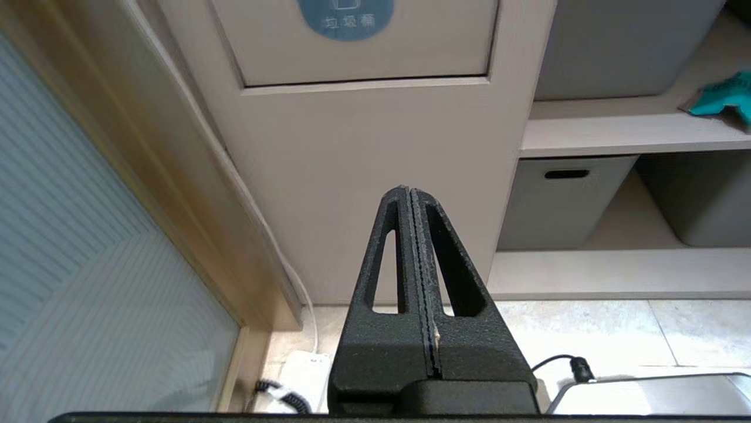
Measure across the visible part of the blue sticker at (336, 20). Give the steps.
Actual size: about 8.6 cm
Endpoints: (305, 20), (389, 20)
Apparent size = 389 - 305 = 84 px
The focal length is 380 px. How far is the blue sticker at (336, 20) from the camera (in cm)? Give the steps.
Depth = focal length * actual size / apparent size = 380 * 8.6 / 84 = 38.9 cm
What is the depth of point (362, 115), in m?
0.466
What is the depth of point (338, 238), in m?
0.644
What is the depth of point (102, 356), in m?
0.413
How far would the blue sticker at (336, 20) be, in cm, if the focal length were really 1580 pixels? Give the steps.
Depth = focal length * actual size / apparent size = 1580 * 8.6 / 84 = 161.8 cm
